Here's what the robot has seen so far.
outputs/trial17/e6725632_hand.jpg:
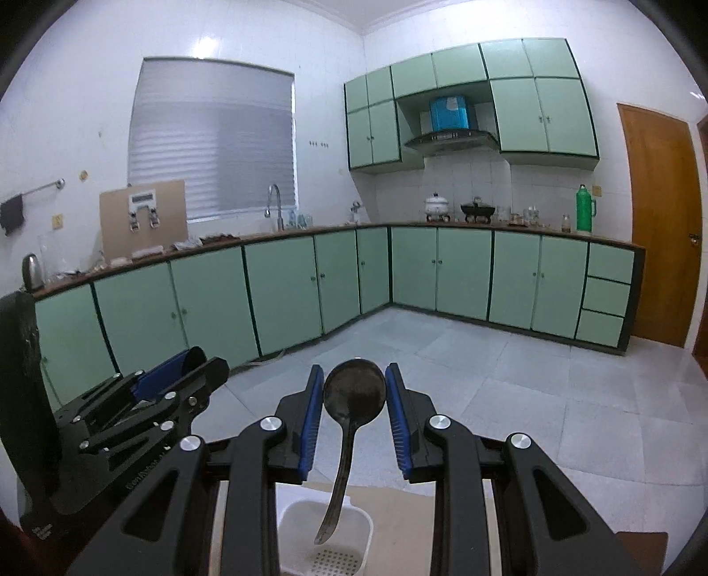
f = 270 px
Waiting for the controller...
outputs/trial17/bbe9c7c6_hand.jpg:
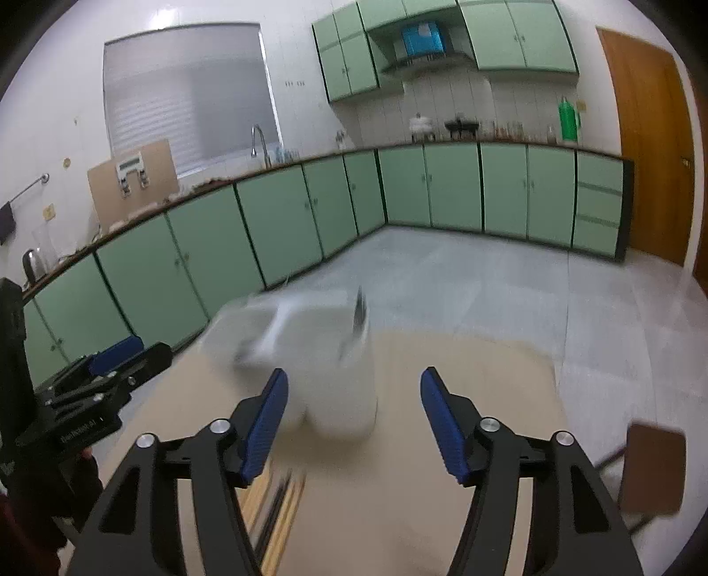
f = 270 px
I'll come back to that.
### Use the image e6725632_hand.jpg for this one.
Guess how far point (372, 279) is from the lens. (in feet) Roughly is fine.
8

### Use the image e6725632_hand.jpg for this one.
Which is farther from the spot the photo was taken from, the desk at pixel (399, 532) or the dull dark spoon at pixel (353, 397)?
desk

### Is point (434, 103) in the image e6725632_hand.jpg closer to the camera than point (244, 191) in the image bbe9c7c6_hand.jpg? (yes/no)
No

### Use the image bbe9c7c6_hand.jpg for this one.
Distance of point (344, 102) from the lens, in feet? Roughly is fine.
8

